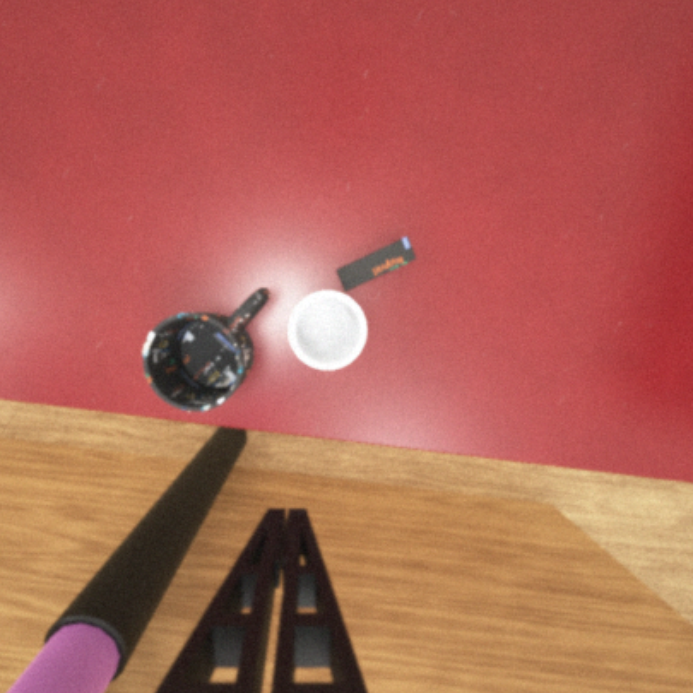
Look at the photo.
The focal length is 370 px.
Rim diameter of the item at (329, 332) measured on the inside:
5 cm
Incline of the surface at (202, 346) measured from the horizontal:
0 deg
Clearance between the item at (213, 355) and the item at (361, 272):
6 cm
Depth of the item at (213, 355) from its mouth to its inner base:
6 cm
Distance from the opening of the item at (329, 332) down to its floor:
5 cm
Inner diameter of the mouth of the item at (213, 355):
7 cm
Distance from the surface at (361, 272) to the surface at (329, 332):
6 cm
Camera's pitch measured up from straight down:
7 deg
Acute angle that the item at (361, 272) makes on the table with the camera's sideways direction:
24 deg
